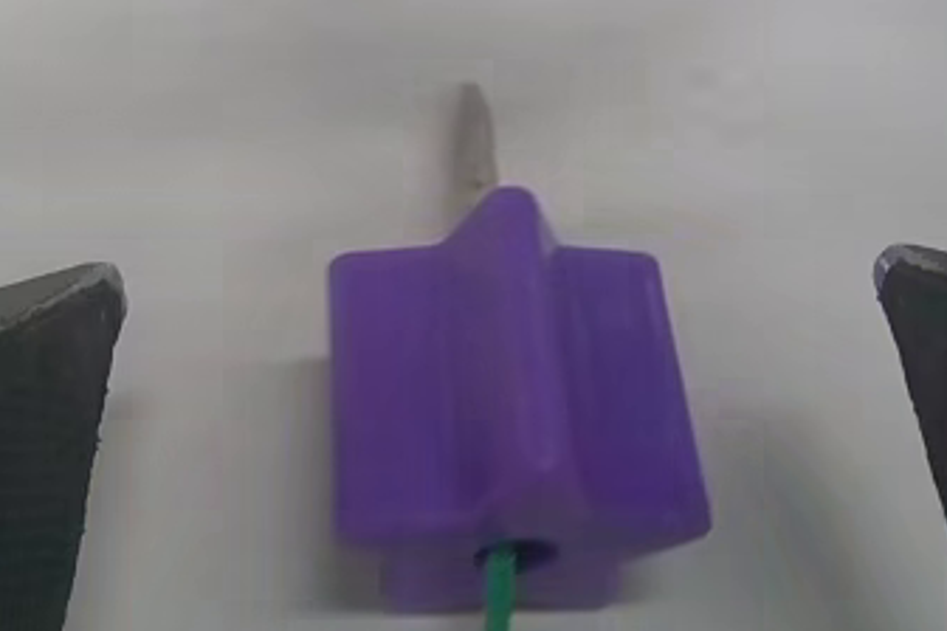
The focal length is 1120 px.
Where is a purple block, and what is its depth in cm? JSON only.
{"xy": [508, 423], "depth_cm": 9.2}
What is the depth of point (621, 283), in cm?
10.7
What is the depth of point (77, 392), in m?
0.09
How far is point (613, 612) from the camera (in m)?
0.11
